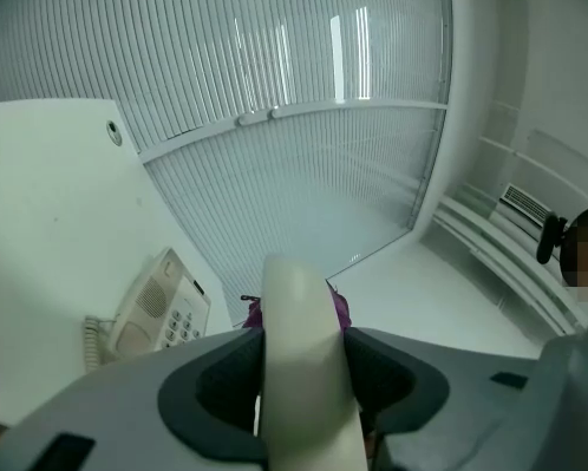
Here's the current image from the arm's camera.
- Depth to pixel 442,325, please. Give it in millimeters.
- That's 1006 mm.
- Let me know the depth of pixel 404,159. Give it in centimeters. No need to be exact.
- Depth: 93 cm.
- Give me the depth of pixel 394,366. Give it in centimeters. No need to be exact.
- Looks like 5 cm.
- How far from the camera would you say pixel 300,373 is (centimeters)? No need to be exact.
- 8 cm, roughly.
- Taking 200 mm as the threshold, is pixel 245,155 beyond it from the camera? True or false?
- true
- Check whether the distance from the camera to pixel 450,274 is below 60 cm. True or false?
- false
